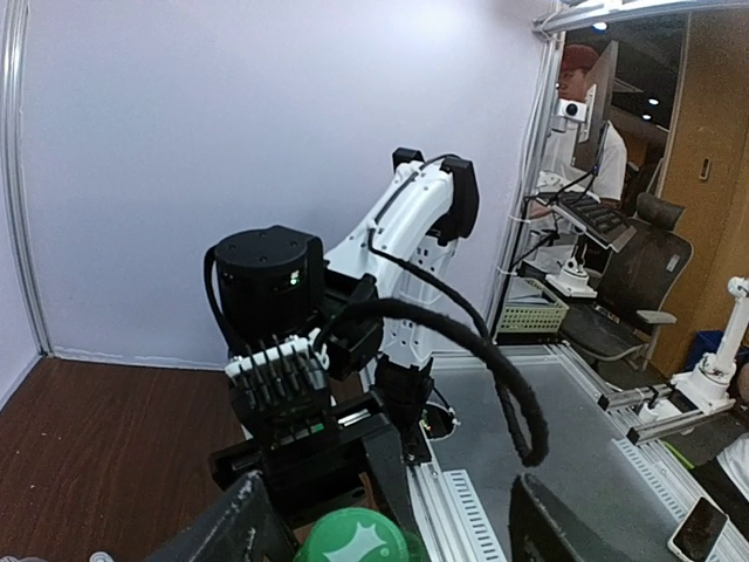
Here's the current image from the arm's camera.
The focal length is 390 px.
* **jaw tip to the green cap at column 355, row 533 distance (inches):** 0.6
